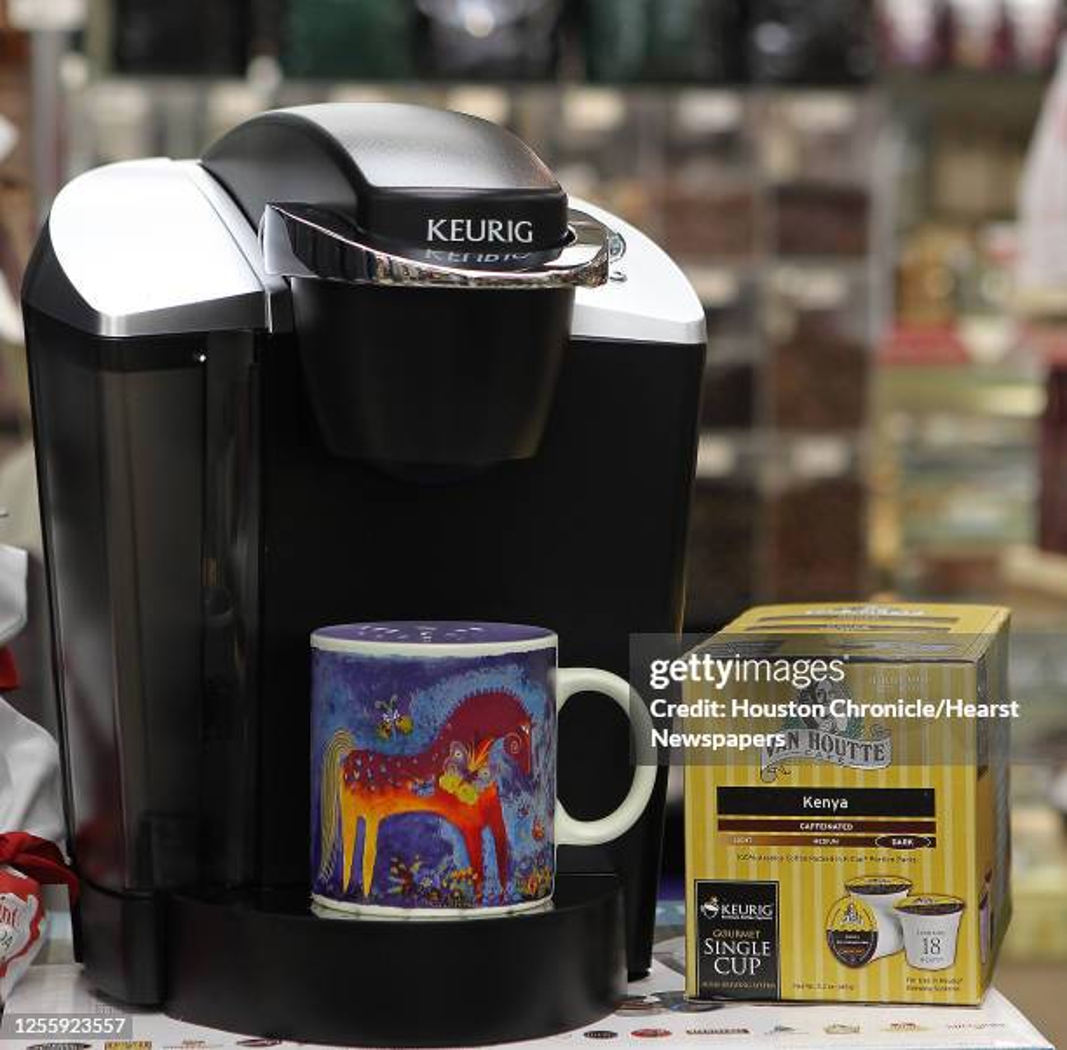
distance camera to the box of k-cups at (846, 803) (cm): 104
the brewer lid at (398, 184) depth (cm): 102
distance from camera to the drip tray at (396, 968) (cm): 101
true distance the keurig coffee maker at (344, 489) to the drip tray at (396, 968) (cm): 18
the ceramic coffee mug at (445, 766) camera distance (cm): 101
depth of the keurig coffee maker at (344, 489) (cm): 109
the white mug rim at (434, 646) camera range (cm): 101
